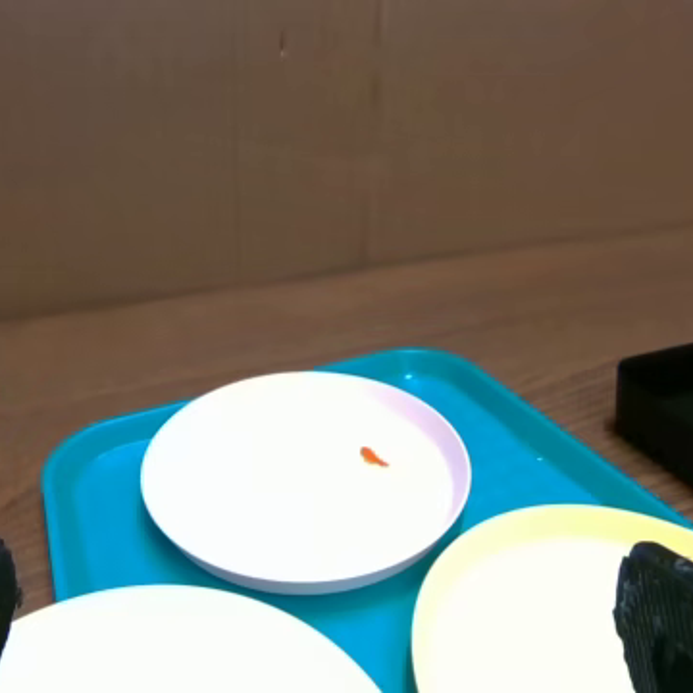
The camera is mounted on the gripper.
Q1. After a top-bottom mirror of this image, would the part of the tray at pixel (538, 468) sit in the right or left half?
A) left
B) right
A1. B)

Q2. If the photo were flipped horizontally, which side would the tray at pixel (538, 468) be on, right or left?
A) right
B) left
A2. B)

